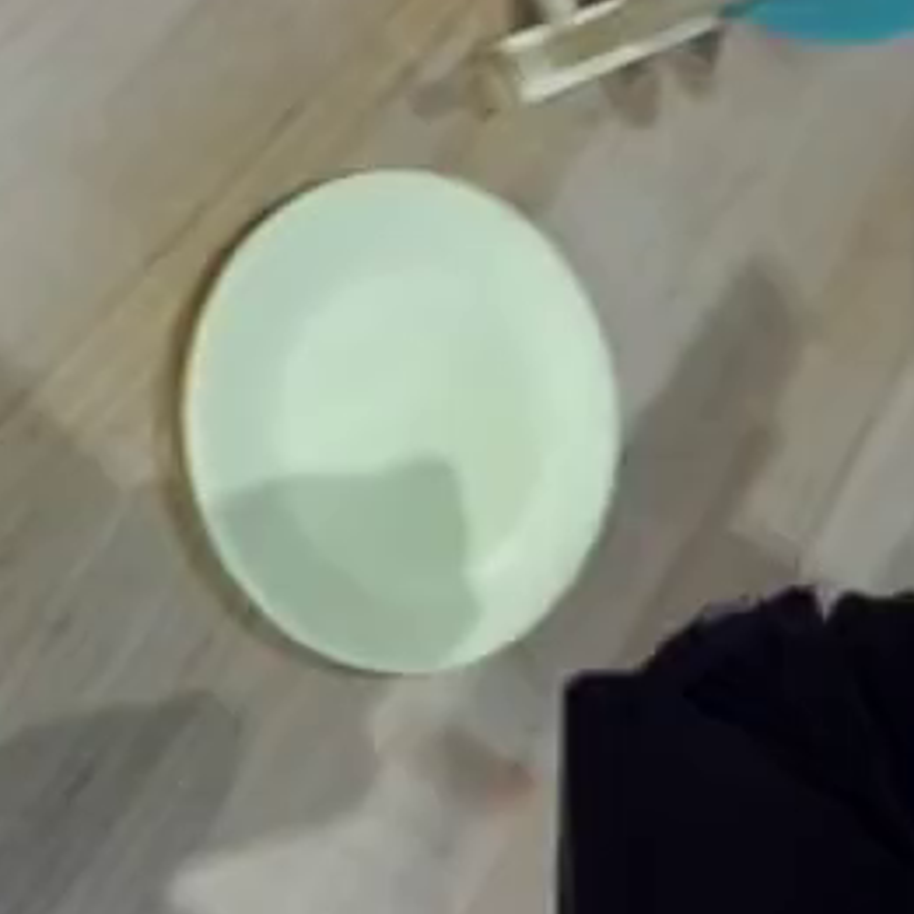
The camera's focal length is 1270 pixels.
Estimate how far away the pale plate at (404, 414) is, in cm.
28.9
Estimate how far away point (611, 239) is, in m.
0.336
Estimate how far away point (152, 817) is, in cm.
26.6
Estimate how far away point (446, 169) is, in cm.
30.4
